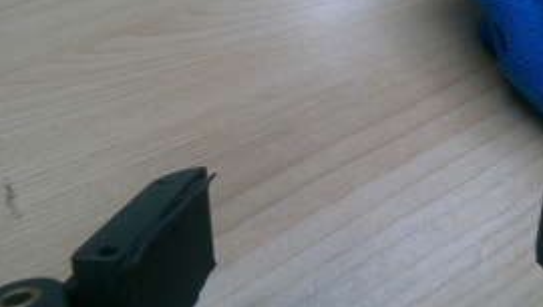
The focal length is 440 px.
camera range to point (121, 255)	2.6 inches
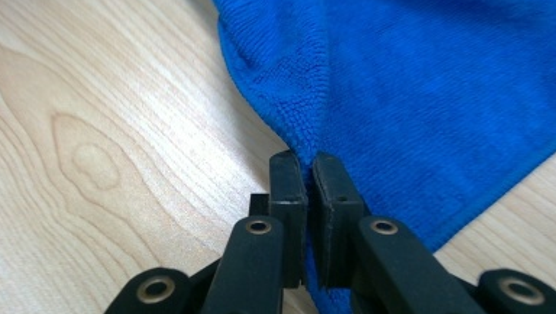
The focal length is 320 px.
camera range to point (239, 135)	5.3 inches
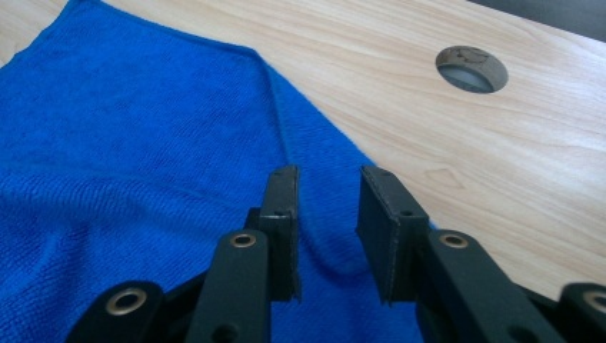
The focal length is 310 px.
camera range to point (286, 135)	7.1 inches
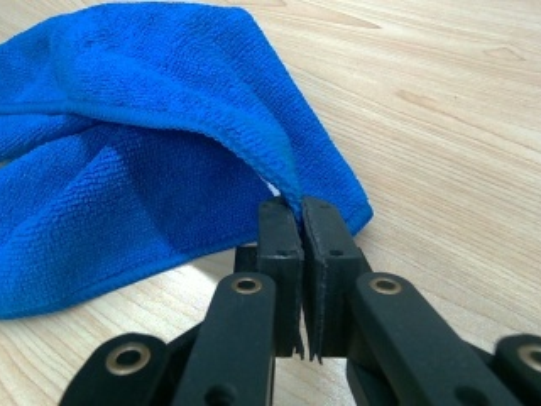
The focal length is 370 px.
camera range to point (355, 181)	6.3 inches
